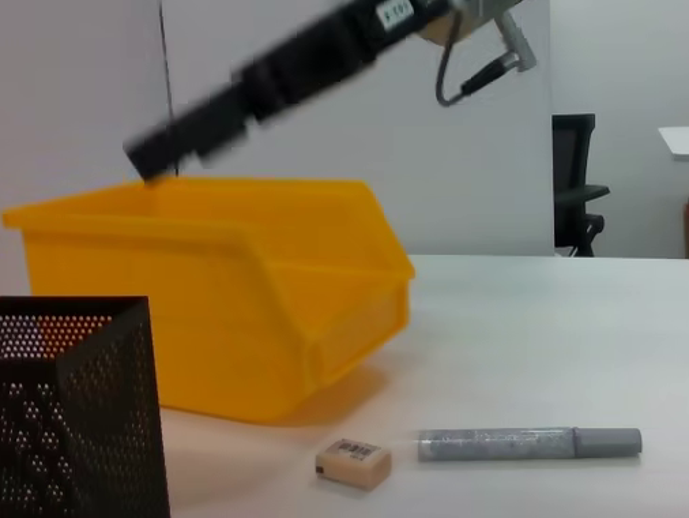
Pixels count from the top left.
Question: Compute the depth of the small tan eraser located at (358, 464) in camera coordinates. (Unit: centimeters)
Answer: 40.0 cm from the camera.

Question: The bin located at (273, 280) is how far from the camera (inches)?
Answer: 17.1 in or so.

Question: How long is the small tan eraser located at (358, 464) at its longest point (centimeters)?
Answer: Somewhere around 3.6 cm.

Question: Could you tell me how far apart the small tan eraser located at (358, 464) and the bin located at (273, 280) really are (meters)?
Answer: ~0.102 m

